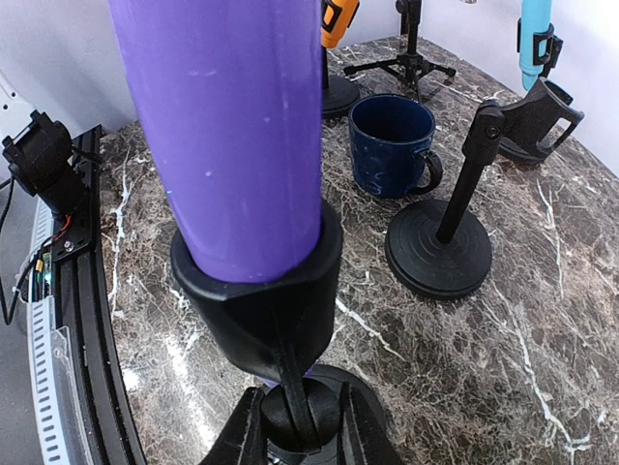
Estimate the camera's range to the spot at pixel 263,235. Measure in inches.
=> Approx. 2.4 in.
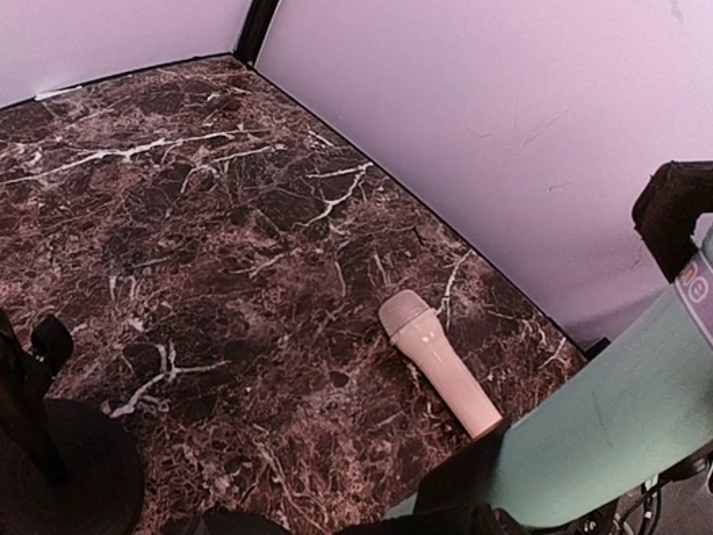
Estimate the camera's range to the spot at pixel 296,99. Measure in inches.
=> Approx. 29.1 in.
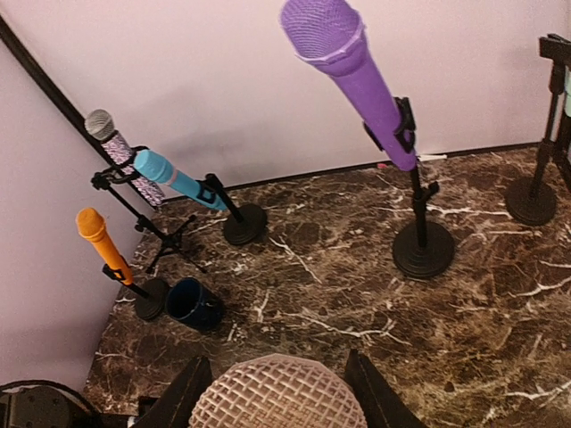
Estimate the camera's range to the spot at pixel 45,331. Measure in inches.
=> Approx. 23.0 in.
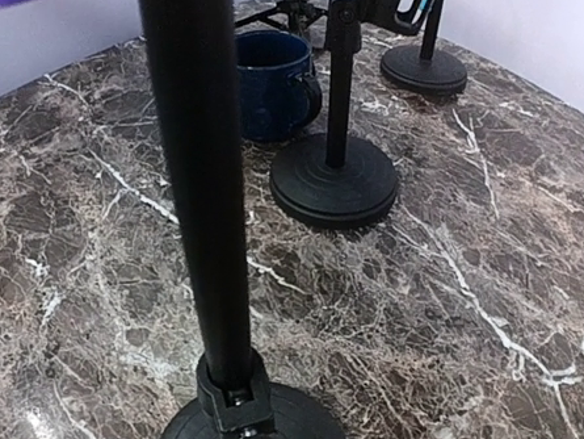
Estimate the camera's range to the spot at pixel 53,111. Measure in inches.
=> Approx. 19.9 in.
